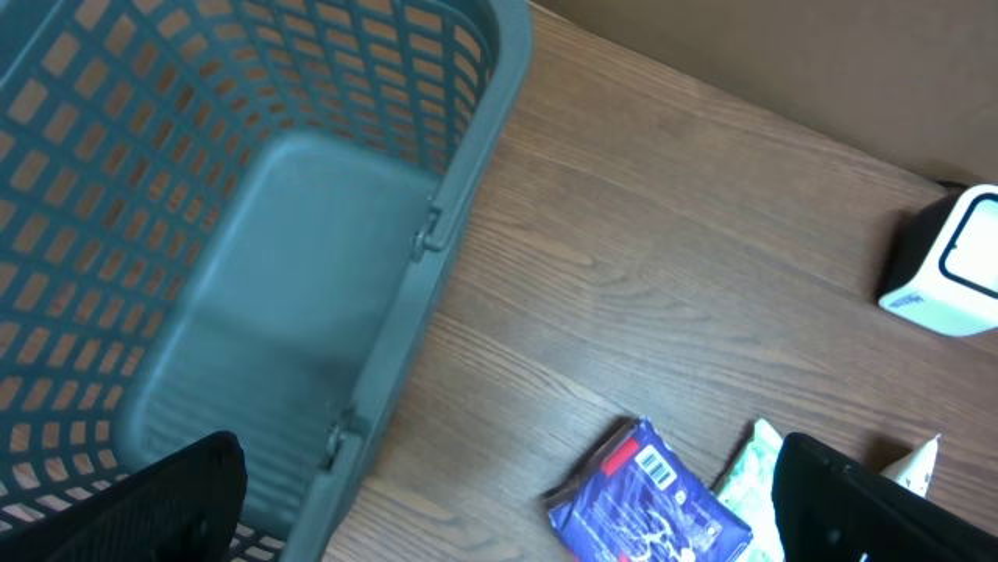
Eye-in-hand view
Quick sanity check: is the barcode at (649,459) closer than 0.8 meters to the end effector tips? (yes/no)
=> yes
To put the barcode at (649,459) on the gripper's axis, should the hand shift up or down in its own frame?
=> down
